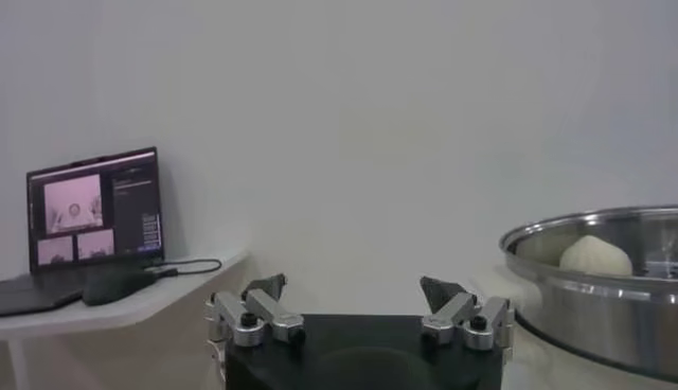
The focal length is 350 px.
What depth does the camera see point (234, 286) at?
I'd say 78.3 cm.
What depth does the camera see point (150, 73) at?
I'd say 80.5 cm.
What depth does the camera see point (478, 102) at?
I'd say 67.0 cm.
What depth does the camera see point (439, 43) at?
I'd say 68.0 cm.
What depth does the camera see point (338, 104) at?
I'd say 72.5 cm.
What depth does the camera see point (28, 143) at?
I'd say 87.8 cm.
